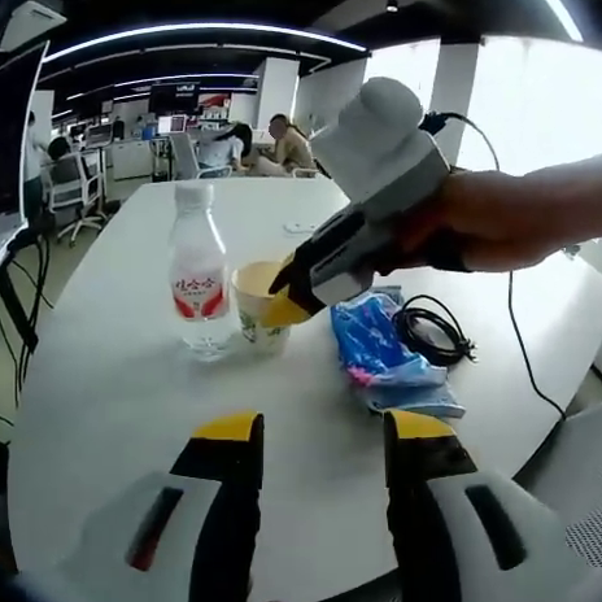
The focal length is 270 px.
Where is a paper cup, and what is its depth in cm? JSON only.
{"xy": [252, 280], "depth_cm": 28.0}
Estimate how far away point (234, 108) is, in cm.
485.0
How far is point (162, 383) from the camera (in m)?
0.23
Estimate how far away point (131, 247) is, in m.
0.43
